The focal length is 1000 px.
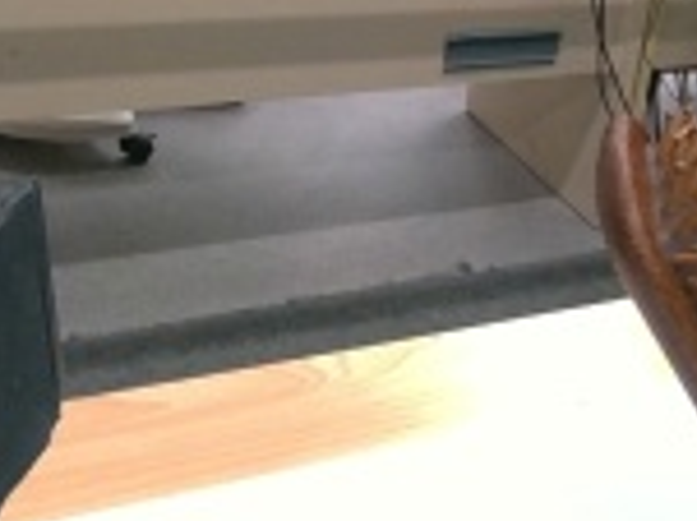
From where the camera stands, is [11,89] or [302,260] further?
[302,260]

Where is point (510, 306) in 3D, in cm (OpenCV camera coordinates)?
(26.7, 7.3, 164.2)

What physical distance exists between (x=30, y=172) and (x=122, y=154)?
0.573 ft

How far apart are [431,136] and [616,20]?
607 millimetres

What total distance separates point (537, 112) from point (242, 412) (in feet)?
5.16

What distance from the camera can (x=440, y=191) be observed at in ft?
6.43

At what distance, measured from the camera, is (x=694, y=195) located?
253mm

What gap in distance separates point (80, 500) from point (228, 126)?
1735 millimetres

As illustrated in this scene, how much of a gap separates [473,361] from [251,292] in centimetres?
111.2

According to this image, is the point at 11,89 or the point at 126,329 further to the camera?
the point at 126,329

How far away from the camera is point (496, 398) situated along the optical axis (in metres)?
0.52

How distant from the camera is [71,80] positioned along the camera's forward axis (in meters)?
1.40

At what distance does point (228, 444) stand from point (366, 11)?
43.42 inches

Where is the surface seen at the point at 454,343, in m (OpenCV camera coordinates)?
(0.060, 0.045, 0.558)

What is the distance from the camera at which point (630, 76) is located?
1705 millimetres

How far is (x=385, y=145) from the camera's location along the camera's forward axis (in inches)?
83.26

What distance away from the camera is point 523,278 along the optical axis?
1.72 m

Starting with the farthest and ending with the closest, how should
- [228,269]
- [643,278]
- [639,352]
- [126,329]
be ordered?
[228,269] > [126,329] > [639,352] > [643,278]

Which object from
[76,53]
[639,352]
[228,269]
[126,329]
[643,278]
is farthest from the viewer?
[228,269]

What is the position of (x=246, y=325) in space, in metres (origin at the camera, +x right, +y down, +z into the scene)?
(-0.151, 0.095, 1.563)

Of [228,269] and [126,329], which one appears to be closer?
[126,329]

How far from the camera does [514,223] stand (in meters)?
1.86

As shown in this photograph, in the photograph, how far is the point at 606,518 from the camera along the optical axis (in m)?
0.43
